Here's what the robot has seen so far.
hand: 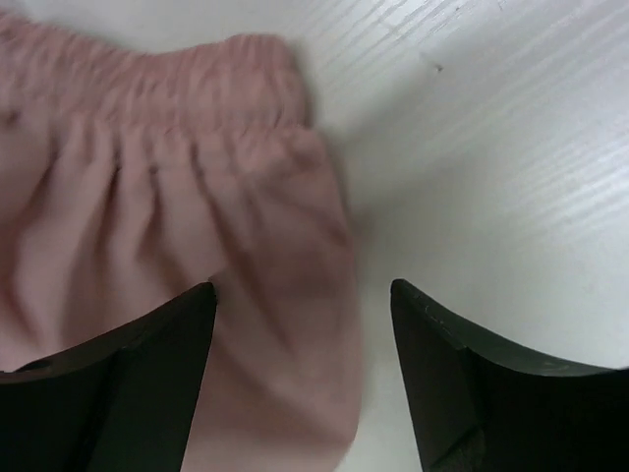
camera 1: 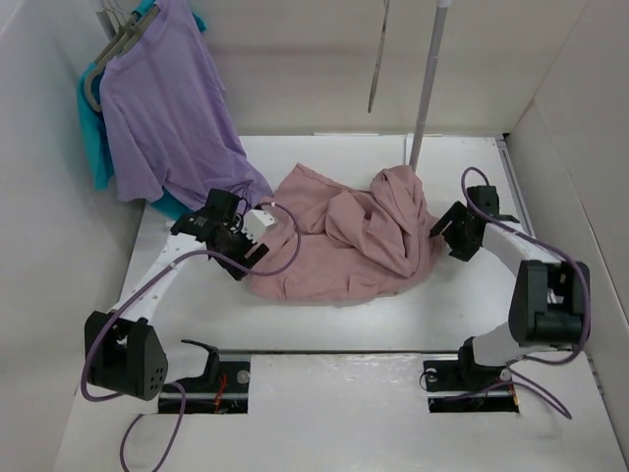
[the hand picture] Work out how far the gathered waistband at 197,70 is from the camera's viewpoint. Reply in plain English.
Measured from the camera, the gathered waistband at 197,70 is 14.8 centimetres away.
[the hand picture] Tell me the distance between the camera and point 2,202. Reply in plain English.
The camera's distance to point 2,202 comes out to 14.9 centimetres.
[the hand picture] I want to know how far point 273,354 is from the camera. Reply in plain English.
The camera sees point 273,354 at a depth of 17.3 centimetres.
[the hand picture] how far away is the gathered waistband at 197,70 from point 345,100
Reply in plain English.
Taking depth into account, point 345,100 and the gathered waistband at 197,70 are 5.8 centimetres apart.
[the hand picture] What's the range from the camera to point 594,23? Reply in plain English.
In camera coordinates, point 594,23 has a depth of 10.9 centimetres.
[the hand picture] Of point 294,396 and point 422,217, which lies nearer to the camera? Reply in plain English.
Between point 422,217 and point 294,396, the nearer to the camera turns out to be point 422,217.
